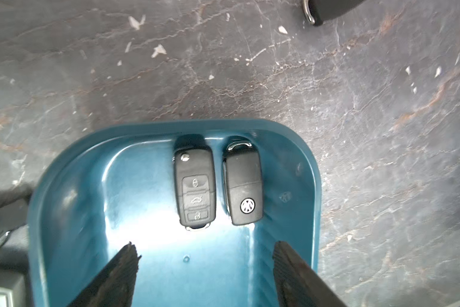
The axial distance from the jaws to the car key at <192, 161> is 7.1 centimeters.
